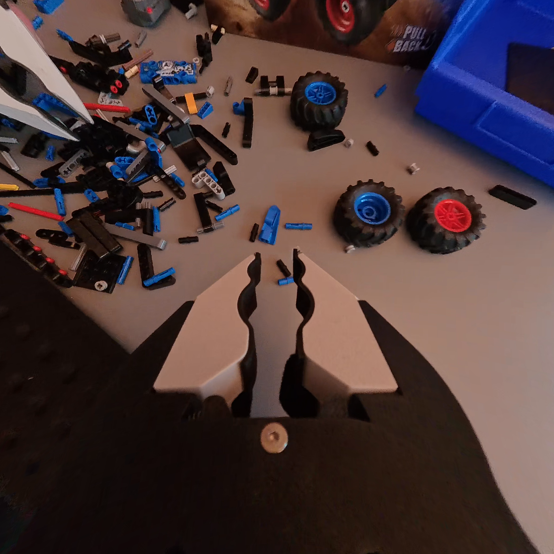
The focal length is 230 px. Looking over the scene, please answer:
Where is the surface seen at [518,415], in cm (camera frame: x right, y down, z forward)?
(18.2, 10.5, 17.5)

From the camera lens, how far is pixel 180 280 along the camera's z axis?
7.65 inches

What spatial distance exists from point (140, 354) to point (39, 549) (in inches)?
1.55

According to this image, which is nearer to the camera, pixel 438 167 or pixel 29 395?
pixel 29 395

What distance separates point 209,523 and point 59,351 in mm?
179

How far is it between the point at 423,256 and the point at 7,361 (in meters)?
0.321

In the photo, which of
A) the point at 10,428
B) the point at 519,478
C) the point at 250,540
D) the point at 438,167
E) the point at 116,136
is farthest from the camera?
the point at 438,167

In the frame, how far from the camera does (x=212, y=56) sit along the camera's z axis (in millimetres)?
262

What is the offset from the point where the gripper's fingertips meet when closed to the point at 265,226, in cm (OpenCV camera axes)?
(-1.0, -3.0, 5.3)

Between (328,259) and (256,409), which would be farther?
(328,259)

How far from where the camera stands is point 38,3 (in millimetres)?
263

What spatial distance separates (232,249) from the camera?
20.4 centimetres

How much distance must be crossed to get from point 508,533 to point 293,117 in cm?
28.7

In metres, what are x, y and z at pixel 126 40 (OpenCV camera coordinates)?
(-0.168, -0.263, 0.259)

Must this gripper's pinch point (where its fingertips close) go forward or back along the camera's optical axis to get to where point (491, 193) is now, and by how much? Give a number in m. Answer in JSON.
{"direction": "forward", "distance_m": 0.074}

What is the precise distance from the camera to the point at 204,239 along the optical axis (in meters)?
0.205

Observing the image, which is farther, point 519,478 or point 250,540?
point 519,478

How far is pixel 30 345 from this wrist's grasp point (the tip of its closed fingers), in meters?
0.177

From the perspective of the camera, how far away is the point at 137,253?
19.9 centimetres

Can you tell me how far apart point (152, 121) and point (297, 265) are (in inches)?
9.03

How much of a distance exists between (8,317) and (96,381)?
0.079 m

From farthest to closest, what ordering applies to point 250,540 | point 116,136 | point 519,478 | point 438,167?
1. point 438,167
2. point 116,136
3. point 519,478
4. point 250,540

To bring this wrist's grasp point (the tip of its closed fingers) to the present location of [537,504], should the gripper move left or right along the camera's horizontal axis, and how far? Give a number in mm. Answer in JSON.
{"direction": "right", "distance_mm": 179}

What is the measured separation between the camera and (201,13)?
0.284 metres

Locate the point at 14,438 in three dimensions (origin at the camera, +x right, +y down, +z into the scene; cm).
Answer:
(-16.1, 9.9, 14.2)

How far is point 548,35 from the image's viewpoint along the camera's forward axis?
11.56 inches

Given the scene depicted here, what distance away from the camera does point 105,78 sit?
0.239 meters
